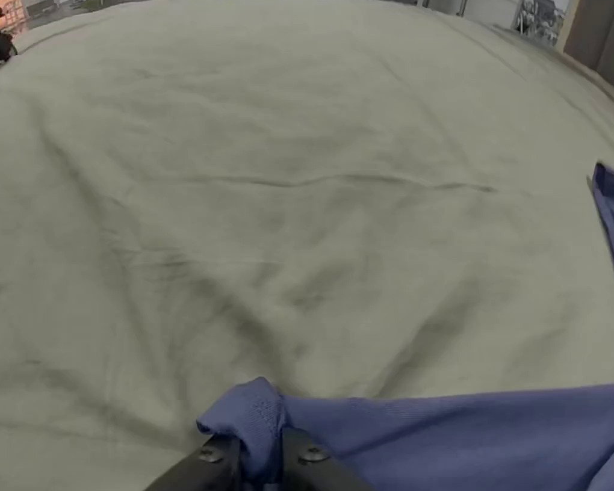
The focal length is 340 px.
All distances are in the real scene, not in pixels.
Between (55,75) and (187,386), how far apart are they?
39.3 centimetres

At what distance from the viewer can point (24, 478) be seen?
0.066 meters

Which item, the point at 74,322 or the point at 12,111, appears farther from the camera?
the point at 12,111

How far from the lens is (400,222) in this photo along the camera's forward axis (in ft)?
0.527

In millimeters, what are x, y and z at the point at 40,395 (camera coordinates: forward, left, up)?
(86, 92, -51)

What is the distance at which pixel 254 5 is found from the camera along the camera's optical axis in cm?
51.6

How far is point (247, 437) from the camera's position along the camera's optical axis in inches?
3.45

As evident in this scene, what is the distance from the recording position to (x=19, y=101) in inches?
9.67

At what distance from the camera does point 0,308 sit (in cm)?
10.5

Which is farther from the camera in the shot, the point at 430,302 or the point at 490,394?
the point at 430,302

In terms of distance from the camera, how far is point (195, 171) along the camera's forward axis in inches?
6.72

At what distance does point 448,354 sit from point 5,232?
0.218 metres

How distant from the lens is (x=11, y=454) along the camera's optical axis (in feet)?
0.228

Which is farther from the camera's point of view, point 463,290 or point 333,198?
point 333,198

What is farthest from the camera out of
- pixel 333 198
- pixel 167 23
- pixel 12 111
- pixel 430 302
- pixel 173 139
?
pixel 167 23

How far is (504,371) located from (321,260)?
0.087m

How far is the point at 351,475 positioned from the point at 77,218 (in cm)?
16.1

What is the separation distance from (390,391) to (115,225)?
135 mm

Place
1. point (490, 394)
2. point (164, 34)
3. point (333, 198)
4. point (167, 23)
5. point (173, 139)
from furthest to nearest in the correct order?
point (167, 23)
point (164, 34)
point (173, 139)
point (333, 198)
point (490, 394)

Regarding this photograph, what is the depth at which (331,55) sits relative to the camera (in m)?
0.322

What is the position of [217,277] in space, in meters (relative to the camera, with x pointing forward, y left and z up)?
(0.128, 0.035, -0.012)

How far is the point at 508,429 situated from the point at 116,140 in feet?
0.828

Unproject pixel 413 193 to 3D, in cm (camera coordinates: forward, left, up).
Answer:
(17.7, -5.7, 2.8)
